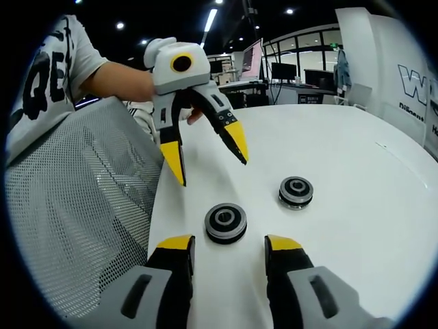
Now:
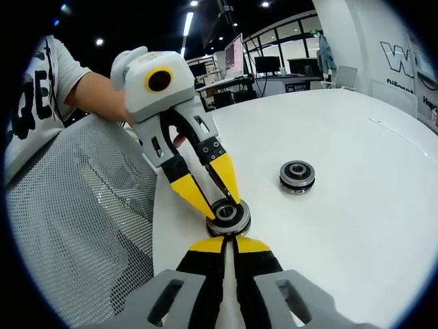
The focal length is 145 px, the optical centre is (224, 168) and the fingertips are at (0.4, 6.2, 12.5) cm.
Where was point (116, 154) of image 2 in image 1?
[122, 141]
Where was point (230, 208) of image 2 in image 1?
[229, 214]
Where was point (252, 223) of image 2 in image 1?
[248, 231]
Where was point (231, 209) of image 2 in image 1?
[230, 215]
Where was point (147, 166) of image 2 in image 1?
[152, 157]
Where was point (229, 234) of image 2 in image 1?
[225, 238]
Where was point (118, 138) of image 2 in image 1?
[127, 125]
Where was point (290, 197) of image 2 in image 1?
[287, 211]
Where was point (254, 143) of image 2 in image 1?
[260, 152]
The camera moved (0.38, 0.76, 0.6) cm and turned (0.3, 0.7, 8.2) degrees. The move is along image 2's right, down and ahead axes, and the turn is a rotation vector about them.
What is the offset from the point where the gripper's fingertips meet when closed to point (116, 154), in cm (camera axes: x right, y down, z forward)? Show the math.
Match in image 1: (122, 141)
Lens distortion: too large to triangulate
Depth ≈ 19.7 cm
Right of the camera ≈ -18.4 cm
Down from the camera ≈ -2.4 cm
Offset = (right, down, depth) - fingertips = (-18.4, -2.4, 19.7) - (0.4, 6.2, 12.5) = (-18.8, -8.6, 7.2) cm
Between the fingers? no
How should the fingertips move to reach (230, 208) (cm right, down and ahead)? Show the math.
Match in image 1: (229, 214)
Lens distortion: small
Without the rotation = (229, 214) rotated by (-0.3, -0.7, -8.2) degrees = (234, 214)
Disparity in y = 214 - 208 = 6 px, too small to triangulate
Depth ≈ 13.2 cm
Right of the camera = (x - centre x) * depth / focal length = (230 - 224) * 13.2 / 145 = 0.5 cm
Down from the camera = (y - centre y) * depth / focal length = (208 - 168) * 13.2 / 145 = 3.6 cm
Offset = (right, down, depth) - fingertips = (0.5, 3.6, 13.2) - (0.4, 6.2, 12.5) = (0.1, -2.6, 0.7) cm
Between the fingers? no
